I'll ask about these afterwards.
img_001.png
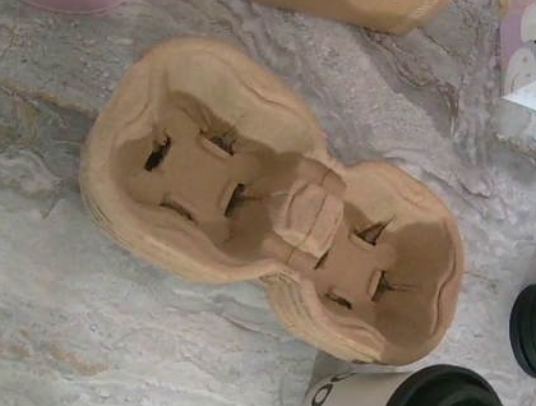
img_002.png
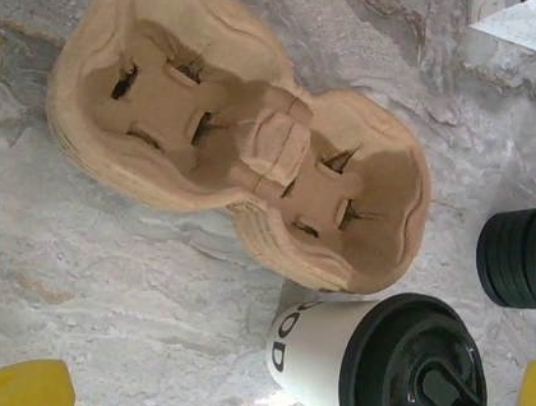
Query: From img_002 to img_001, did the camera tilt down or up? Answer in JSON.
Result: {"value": "up"}
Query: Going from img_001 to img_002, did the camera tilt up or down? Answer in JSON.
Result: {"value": "down"}
